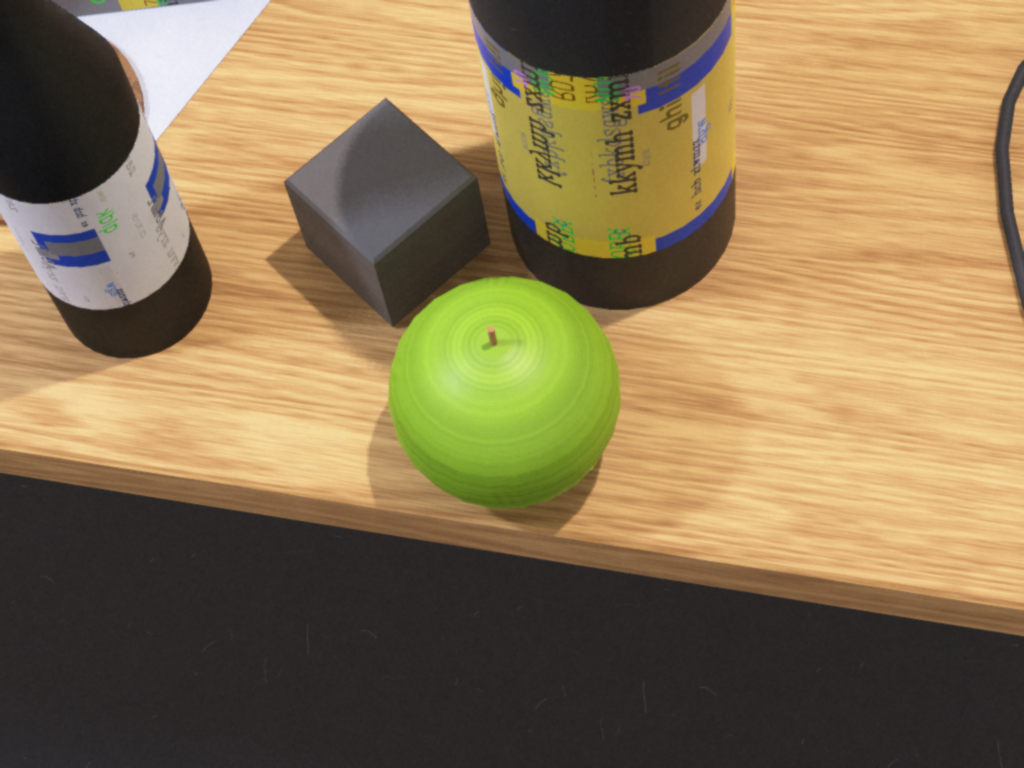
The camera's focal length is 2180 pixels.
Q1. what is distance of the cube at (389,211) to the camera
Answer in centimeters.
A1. Roughly 79.4 centimetres.

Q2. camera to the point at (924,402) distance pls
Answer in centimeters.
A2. Roughly 79.7 centimetres.

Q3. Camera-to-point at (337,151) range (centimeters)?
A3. Roughly 80.8 centimetres.

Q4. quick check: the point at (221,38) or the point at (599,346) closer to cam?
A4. The point at (599,346).

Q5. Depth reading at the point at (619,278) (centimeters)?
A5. Roughly 80.4 centimetres.

